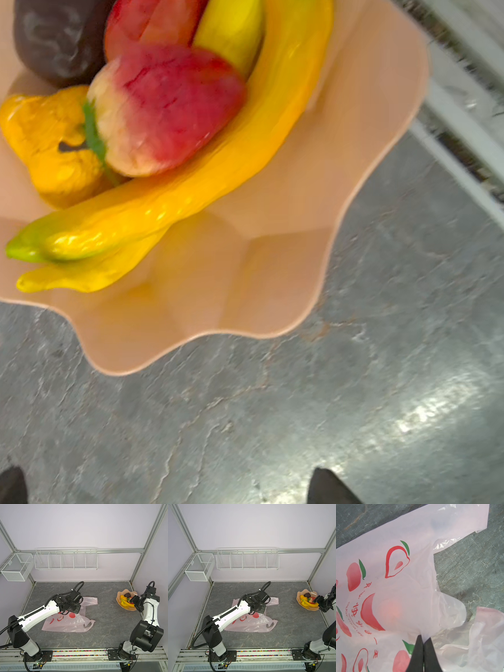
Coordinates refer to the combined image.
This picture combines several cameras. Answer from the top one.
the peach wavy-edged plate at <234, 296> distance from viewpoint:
7.9 in
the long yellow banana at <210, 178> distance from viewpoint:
7.5 in
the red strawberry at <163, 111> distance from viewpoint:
6.2 in
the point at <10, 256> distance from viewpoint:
6.9 in
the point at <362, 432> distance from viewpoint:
9.7 in
